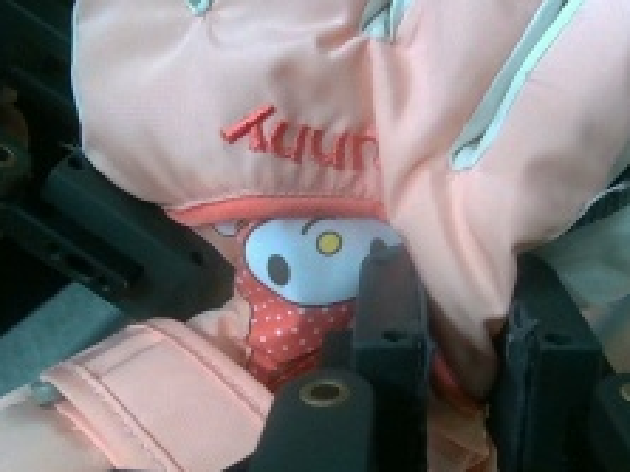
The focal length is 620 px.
Q1. Determine whether the glove seen at column 456, row 117 is located at a distance greater than 40 mm from the camera.
A) Yes
B) No
A1. A)

Q2. In this picture, how far from the camera is point column 515, row 317?
A) 82 mm
B) 39 mm
A2. A)

Q3. distance camera point column 49, row 49
A) 143 mm
B) 285 mm
A3. A)

